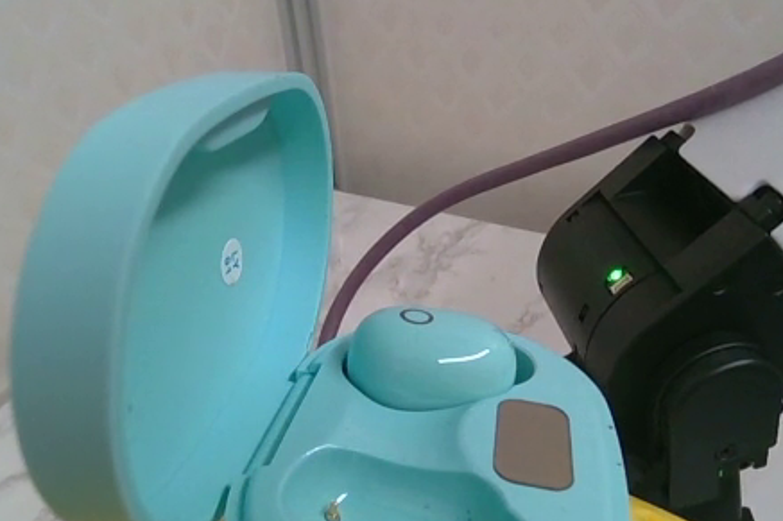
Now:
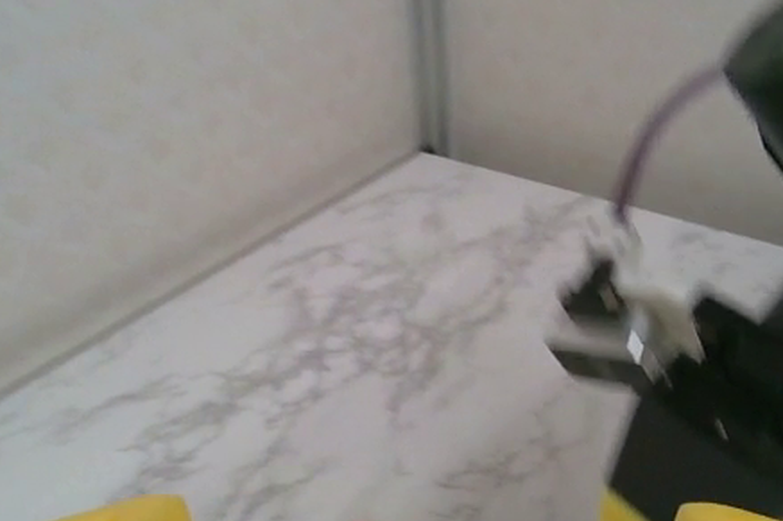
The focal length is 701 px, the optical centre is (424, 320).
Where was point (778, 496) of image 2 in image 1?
moved
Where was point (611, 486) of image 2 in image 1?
moved
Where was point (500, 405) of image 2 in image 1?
hidden
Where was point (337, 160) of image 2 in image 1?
hidden
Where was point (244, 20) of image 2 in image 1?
[114, 68]
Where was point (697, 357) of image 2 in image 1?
hidden
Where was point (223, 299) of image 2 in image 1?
hidden
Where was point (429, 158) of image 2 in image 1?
hidden
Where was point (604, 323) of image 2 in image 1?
hidden
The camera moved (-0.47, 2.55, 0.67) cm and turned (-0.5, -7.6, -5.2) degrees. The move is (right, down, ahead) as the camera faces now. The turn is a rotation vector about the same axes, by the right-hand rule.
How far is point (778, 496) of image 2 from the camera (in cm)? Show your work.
In image 1: it moved, so can't triangulate
Depth ≈ 20.2 cm
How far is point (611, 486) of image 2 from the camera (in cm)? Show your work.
In image 1: it moved, so can't triangulate
Depth ≈ 22.6 cm
